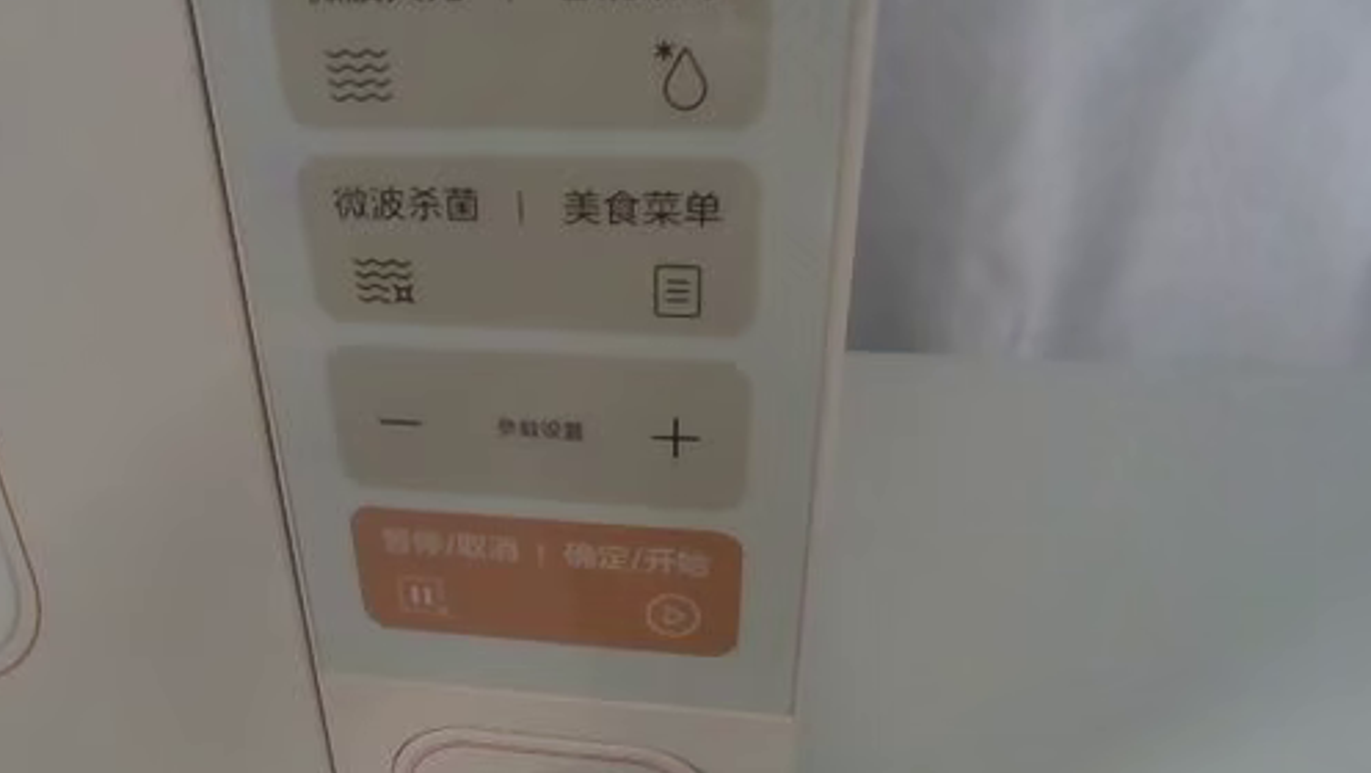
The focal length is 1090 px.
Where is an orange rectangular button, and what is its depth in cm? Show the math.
Position in the image: (597, 586)
Endpoints: (359, 569), (741, 596)
Apparent size = √((741 - 359)² + (596 - 569)²) = 383 px
Physical size ≈ 5.8 cm
Distance from the camera = focal length · physical size / apparent size = 1090 · 5.8 / 383 = 16.5 cm
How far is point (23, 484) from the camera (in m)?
0.175
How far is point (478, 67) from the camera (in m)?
0.127
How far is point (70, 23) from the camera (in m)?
0.134
